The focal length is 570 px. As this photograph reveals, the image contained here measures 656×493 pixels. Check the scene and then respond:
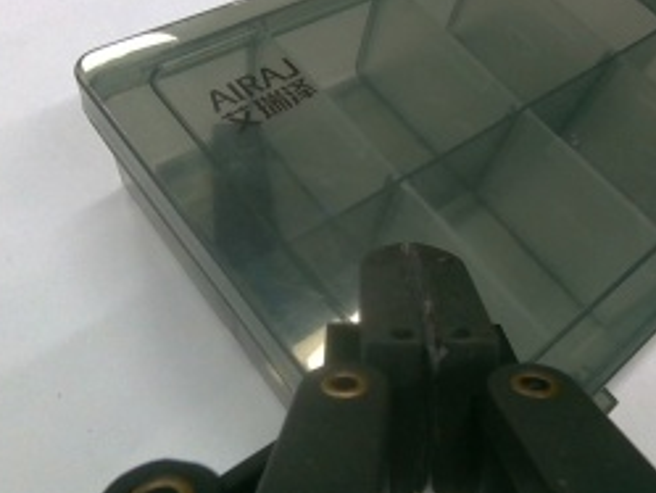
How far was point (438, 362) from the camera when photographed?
0.251 feet

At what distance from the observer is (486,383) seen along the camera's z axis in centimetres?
7.2

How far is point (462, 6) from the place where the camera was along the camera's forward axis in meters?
0.20

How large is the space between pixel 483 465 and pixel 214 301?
100 mm

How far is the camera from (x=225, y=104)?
0.481 feet

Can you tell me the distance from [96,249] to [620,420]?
0.527 feet

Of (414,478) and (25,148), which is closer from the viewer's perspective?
(414,478)

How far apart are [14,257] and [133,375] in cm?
4.9

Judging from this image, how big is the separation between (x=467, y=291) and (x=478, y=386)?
1.8 centimetres

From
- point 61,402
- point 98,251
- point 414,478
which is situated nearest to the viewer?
point 414,478

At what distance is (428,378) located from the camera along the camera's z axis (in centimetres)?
7.8

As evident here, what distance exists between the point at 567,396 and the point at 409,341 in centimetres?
2.2

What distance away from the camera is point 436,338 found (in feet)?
0.26

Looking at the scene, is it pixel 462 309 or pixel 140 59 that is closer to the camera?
pixel 462 309

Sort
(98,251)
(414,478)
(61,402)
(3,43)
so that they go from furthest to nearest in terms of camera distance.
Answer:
(3,43), (98,251), (61,402), (414,478)

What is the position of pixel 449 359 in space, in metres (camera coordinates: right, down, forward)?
(0.016, 0.015, 0.076)

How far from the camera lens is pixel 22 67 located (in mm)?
195

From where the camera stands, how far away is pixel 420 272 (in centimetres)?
9.7

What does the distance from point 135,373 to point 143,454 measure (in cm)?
2.1

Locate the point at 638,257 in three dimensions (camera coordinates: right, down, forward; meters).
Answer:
(0.078, 0.003, 0.140)

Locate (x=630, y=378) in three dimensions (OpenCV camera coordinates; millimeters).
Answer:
(94, 41, 171)

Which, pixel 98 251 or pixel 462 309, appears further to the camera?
pixel 98 251

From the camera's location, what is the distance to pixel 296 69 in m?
0.15
